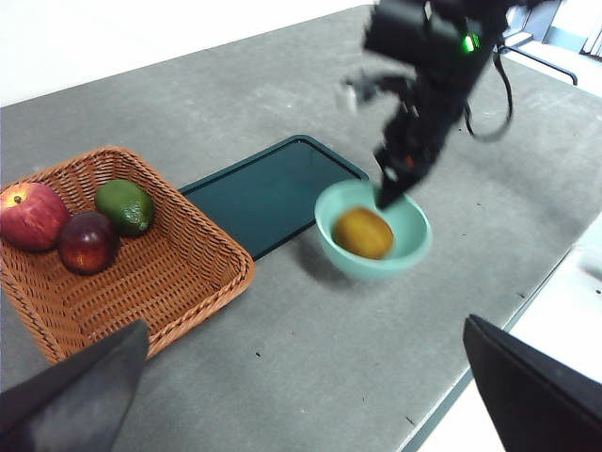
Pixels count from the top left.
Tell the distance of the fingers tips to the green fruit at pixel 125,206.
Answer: About 421 millimeters.
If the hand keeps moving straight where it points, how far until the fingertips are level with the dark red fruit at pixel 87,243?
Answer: About 305 millimeters.
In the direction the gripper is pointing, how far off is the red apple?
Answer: About 321 millimeters.
